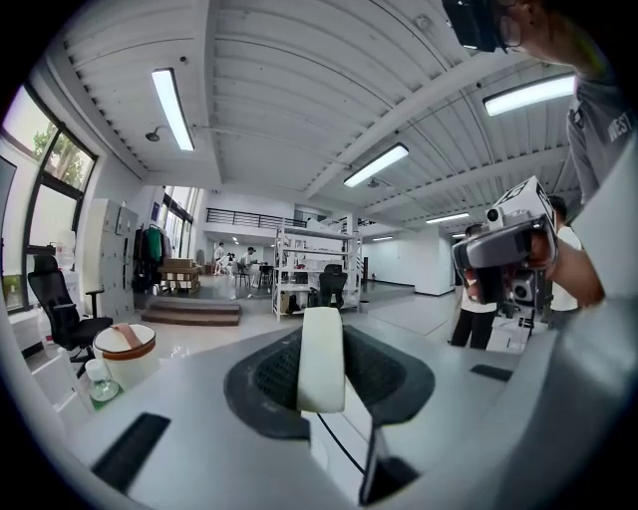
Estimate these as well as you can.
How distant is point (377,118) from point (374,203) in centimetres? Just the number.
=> 285
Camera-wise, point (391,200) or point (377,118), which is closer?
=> point (377,118)
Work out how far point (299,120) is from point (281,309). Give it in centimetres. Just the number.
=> 317
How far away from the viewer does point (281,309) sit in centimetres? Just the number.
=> 291
